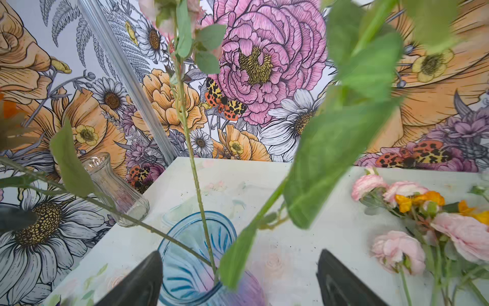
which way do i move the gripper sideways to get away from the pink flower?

left

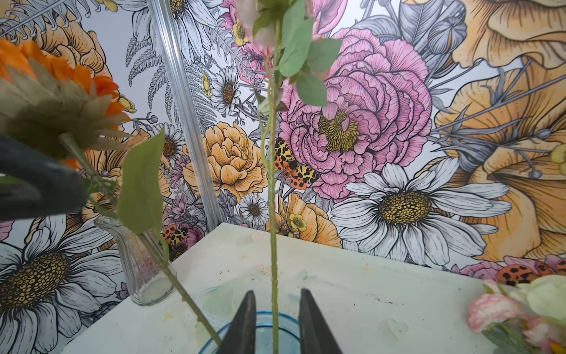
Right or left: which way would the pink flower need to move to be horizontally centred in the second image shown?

left

